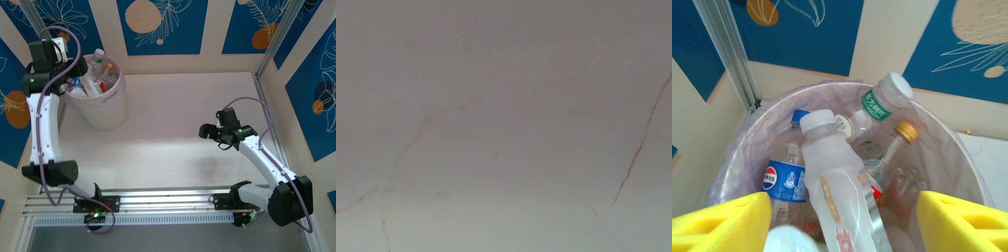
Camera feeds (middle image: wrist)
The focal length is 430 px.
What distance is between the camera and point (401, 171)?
0.745 feet

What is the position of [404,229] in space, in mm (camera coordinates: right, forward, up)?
(-53, 225, -55)

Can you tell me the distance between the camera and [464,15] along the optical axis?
22.1 cm

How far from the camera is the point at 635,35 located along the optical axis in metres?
0.20

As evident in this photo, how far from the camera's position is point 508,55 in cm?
21.3

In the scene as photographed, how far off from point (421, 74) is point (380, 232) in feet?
0.29

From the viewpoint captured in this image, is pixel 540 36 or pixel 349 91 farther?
pixel 349 91

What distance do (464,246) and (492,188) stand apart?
0.03 meters

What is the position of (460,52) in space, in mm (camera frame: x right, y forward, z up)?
(-22, 221, 37)

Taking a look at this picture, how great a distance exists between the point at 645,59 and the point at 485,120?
0.08 m

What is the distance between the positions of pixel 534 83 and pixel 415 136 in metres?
0.07

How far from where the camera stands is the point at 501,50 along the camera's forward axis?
0.21m

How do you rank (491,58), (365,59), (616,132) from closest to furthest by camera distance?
(616,132), (491,58), (365,59)

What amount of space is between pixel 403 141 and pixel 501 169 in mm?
57

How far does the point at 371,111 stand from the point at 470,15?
0.246 feet

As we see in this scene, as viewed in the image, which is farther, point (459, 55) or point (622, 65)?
point (459, 55)

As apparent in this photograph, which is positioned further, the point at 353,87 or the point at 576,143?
the point at 353,87

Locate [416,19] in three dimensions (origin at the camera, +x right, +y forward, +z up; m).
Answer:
(-0.046, 0.229, 0.057)

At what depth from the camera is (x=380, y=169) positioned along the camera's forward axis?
0.23m

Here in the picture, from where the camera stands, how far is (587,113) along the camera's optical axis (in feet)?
0.65

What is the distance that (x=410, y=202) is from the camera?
8.84 inches

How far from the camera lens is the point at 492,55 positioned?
0.21m

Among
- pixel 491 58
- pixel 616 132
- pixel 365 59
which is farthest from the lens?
pixel 365 59
